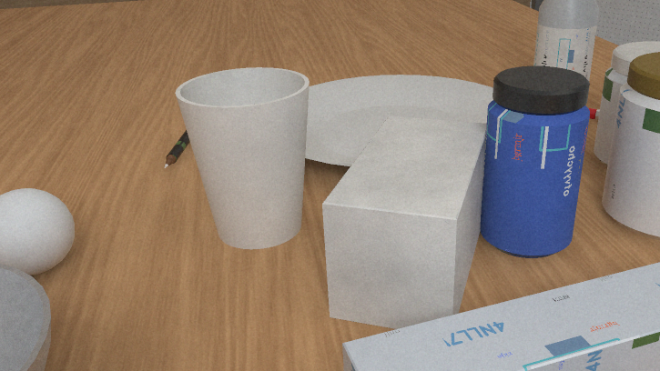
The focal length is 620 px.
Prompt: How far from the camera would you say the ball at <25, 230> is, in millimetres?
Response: 386 millimeters

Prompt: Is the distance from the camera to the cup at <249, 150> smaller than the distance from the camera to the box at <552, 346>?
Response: No

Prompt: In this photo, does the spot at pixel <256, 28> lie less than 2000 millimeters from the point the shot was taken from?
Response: Yes

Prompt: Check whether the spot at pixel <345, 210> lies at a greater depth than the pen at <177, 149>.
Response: No

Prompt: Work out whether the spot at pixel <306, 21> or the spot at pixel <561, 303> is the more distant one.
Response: The spot at pixel <306, 21>

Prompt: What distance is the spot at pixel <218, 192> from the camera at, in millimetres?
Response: 411 millimeters

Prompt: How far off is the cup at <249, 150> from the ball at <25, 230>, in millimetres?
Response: 145 millimeters

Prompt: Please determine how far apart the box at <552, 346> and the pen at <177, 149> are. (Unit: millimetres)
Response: 402 millimeters

